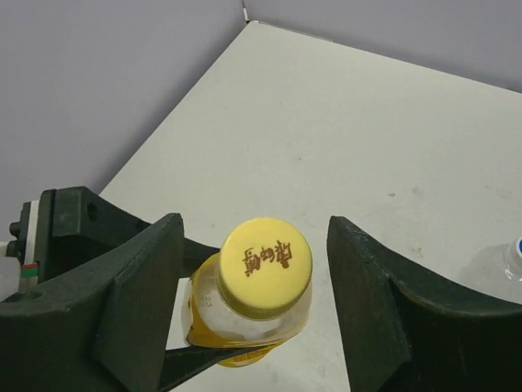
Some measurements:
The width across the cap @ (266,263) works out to 0.03 metres.
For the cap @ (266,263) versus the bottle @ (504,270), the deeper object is the bottle.
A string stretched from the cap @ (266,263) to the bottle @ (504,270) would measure 0.32 metres.
